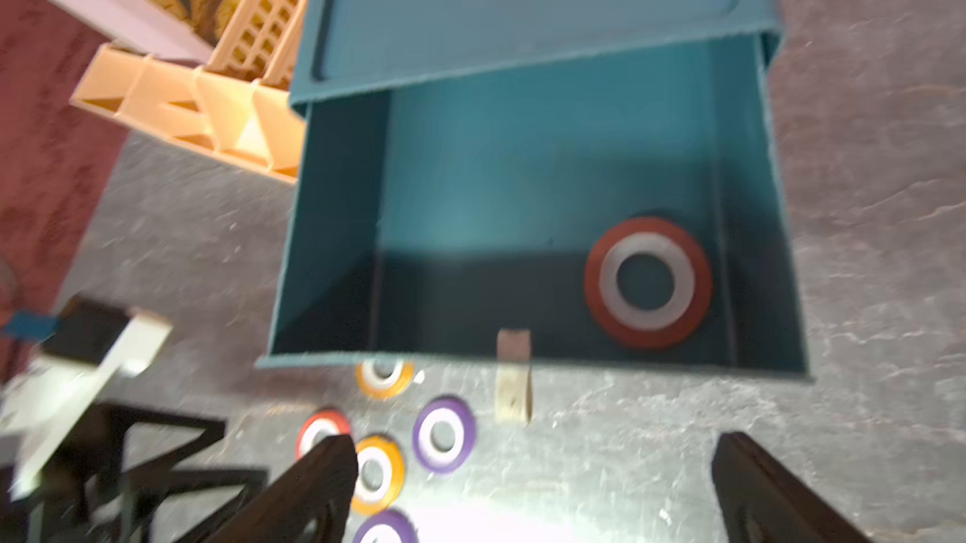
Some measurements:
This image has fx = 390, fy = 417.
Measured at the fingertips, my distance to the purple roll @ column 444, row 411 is two hundred sixty-two millimetres.
